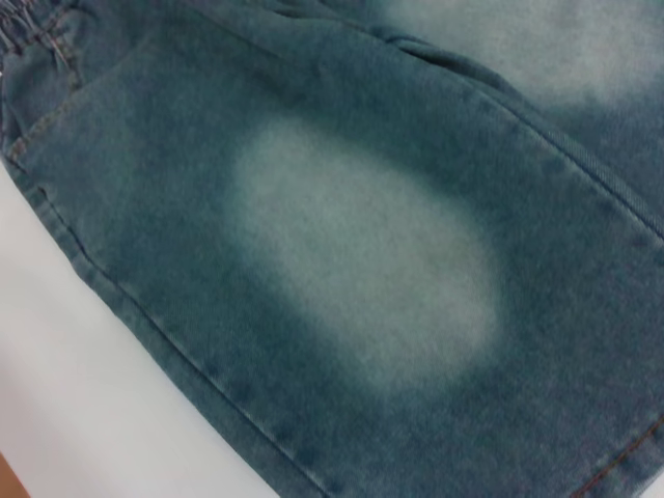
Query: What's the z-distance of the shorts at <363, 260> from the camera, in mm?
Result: about 323 millimeters
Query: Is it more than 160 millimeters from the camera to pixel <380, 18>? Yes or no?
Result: yes
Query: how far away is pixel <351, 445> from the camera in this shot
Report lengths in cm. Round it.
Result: about 29 centimeters
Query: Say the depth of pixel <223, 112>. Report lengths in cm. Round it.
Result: about 38 centimeters
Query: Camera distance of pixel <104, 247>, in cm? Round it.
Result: about 37 centimeters
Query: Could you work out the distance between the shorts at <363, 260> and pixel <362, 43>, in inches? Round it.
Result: about 5 inches
